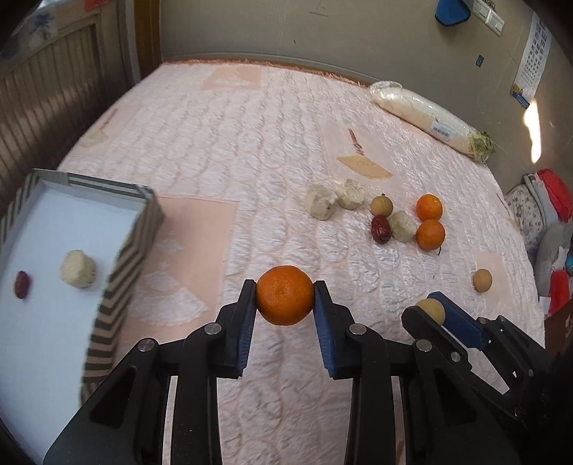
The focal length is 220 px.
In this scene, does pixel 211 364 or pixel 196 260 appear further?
pixel 196 260

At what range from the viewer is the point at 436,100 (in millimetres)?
556

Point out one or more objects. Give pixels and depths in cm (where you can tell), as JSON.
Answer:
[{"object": "slatted panel", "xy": [39, 106]}, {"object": "tan fruit", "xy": [381, 205], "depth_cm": 20.2}, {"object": "plastic-wrapped white radish", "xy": [427, 118], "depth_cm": 33.0}, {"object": "striped box", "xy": [135, 247], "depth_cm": 13.2}, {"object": "orange tangerine", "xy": [284, 300], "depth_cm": 10.6}, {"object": "pale chunk", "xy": [77, 269]}]

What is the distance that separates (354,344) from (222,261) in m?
0.12

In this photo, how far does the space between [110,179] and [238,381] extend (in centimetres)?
23.5

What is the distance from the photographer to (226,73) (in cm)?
35.4

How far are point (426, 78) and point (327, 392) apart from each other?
2.760ft

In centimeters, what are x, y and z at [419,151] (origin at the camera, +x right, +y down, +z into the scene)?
(22.8, -13.9, 31.8)

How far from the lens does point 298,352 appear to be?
139 mm

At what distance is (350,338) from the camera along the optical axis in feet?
0.24

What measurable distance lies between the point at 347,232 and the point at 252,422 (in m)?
0.17

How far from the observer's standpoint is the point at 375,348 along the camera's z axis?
0.07 m

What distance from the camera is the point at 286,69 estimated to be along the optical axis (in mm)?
406

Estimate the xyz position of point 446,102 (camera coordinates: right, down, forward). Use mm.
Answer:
(579, -468, 550)

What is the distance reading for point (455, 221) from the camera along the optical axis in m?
0.24

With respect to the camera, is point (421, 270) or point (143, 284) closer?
point (143, 284)

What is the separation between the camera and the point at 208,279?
15.5cm

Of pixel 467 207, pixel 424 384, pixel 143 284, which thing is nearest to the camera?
pixel 424 384
